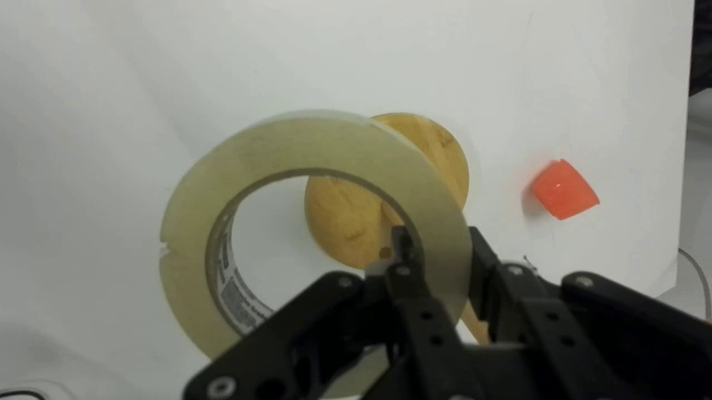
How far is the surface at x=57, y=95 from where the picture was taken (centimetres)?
Roughly 27.8 centimetres from the viewpoint.
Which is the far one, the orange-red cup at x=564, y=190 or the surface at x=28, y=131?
The orange-red cup at x=564, y=190 is the more distant one.
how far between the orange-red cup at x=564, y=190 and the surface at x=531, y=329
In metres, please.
About 0.354 metres, straight-line.
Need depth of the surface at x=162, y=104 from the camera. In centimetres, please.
Maybe 30.1 centimetres.
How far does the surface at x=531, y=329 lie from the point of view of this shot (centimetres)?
Approximately 9.3 centimetres.
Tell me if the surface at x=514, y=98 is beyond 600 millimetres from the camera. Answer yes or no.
No
